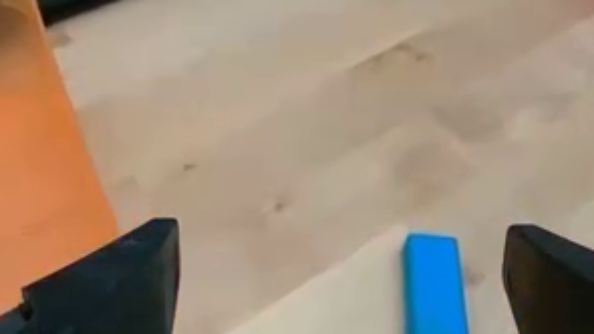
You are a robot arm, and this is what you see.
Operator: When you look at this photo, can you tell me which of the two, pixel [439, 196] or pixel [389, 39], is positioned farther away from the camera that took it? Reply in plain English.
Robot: My answer is pixel [389, 39].
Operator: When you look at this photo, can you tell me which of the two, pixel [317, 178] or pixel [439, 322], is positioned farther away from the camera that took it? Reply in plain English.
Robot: My answer is pixel [317, 178].
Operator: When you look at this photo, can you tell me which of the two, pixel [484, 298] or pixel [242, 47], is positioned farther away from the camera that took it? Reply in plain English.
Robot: My answer is pixel [242, 47].
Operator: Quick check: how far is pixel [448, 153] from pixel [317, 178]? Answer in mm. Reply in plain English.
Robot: Around 77 mm.
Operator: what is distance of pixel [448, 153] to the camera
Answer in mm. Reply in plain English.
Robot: Pixel [448, 153] sits about 363 mm away.
